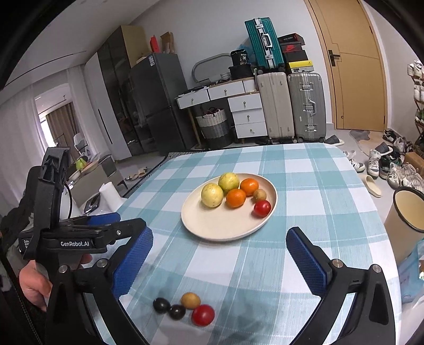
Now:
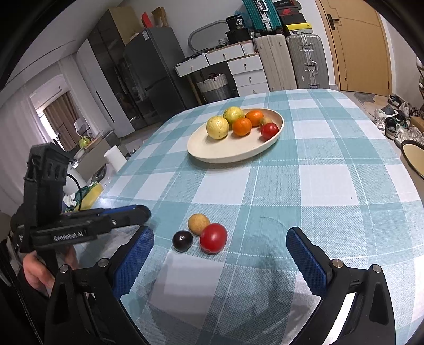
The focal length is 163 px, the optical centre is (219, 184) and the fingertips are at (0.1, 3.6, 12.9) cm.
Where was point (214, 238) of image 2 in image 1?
[204, 316]
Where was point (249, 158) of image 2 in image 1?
[239, 238]
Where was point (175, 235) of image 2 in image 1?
[171, 308]
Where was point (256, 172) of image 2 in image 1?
[245, 253]
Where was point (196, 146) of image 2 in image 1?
[190, 214]
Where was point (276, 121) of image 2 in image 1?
[270, 194]
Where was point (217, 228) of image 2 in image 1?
[206, 309]
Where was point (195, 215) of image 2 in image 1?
[188, 294]
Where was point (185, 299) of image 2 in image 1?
out of view
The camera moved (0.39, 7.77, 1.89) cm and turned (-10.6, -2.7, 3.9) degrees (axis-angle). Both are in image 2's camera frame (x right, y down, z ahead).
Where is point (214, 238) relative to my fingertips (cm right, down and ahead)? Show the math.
Same point in image 1: (204, 316)
Lens distortion: too large to triangulate
Depth by eye ≈ 15.3 cm
Right of the camera ≈ -0.5 cm
Down from the camera ≈ 5.4 cm
Offset = (right, down, depth) - fingertips = (-0.5, 5.4, 15.3) - (0.1, 3.6, 12.9) = (-0.6, 1.8, 2.4) cm
Between the fingers? no
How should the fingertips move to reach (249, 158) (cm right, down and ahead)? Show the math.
Same point in image 1: (239, 238)
Lens distortion: small
Without the rotation = (239, 238) rotated by (10.6, 2.7, -3.9) degrees = (248, 205)
Disparity in y = 205 - 158 = 47 px
Pixels from centre = 205 - 184 = 21 px
Depth = (focal length × move down - pixels from centre × move ahead) / disparity = (163 × 7.77 - 21 × 1.89) / 47 = (1266.51 - 39.69) / 47 = 1226.82 / 47 = 26.1 cm
Right of the camera = (x - centre x) × depth / focal length = (249 - 219) × 26.1 / 163 = 4.8 cm
Down from the camera = (y - centre y) × depth / focal length = (158 - 184) × 26.1 / 163 = -4.2 cm
Offset = (right, down, depth) - fingertips = (4.8, -4.2, 26.1) - (0.1, 3.6, 12.9) = (4.7, -7.8, 13.2) cm
Between the fingers? no
